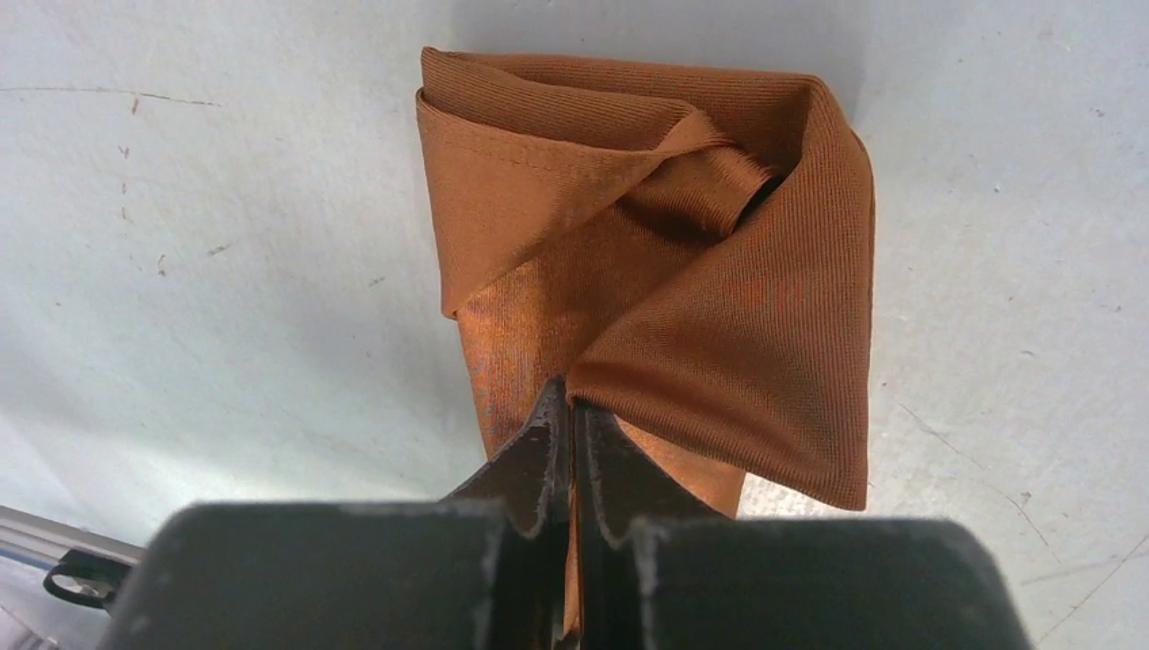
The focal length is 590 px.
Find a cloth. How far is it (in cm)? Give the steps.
Location: (652, 190)
Endpoints: (442, 277), (870, 289)
Apparent size = √((870 - 442)² + (289 - 277)²) = 428 px
Real size ≈ 10.4 cm
Depth = focal length · real size / apparent size = 590 · 10.4 / 428 = 14.3 cm
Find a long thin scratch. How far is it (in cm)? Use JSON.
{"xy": [178, 100], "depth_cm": 16.4}
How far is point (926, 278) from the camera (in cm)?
13.8
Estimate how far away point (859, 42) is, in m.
0.114
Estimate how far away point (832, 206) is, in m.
0.119
